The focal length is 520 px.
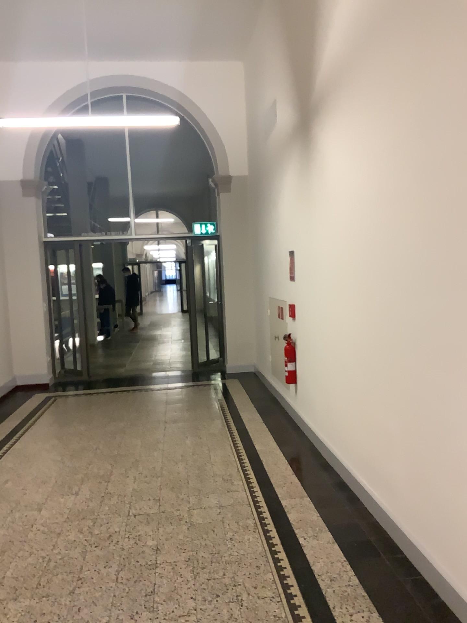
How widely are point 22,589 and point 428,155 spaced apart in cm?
288

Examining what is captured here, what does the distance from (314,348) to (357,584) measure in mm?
2210

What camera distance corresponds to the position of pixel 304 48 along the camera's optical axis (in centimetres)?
432

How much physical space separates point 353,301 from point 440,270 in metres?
1.23

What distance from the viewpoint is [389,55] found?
2707 mm

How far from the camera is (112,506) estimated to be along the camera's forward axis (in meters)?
3.50

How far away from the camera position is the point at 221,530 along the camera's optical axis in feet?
10.2

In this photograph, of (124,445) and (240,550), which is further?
(124,445)

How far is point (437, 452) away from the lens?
95.0 inches

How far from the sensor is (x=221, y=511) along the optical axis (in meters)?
3.36

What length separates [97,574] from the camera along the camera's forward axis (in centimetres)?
273

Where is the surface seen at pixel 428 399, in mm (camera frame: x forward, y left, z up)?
(2494, -936, -452)

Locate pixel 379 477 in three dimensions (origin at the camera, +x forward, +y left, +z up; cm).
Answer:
(315, -89, -104)

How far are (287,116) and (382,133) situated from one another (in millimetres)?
2245

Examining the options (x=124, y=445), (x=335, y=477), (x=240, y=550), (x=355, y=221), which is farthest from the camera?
(x=124, y=445)

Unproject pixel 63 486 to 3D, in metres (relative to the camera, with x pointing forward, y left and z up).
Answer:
(3.85, 1.25, -1.34)

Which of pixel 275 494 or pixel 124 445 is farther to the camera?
pixel 124 445

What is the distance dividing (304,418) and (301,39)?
3366 mm

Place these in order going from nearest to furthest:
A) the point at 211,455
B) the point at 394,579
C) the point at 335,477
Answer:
the point at 394,579
the point at 335,477
the point at 211,455

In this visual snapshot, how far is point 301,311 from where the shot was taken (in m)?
4.82

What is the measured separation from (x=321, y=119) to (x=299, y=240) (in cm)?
115

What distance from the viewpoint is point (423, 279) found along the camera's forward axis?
97.3 inches
